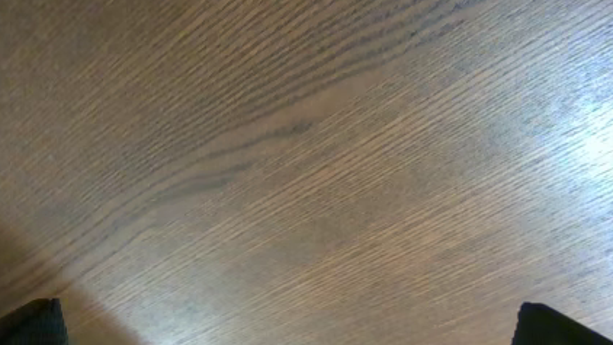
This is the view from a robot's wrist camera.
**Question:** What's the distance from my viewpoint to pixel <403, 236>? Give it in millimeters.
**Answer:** Roughly 247 millimeters.

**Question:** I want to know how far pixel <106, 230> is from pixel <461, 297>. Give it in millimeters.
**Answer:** Around 199 millimeters, point to point.

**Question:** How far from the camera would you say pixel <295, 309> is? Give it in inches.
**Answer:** The depth is 10.9 inches.

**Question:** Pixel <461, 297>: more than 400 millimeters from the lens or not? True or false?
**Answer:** False.

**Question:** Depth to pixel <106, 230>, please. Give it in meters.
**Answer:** About 0.254 meters.

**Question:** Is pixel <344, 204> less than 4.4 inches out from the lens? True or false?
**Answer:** False.

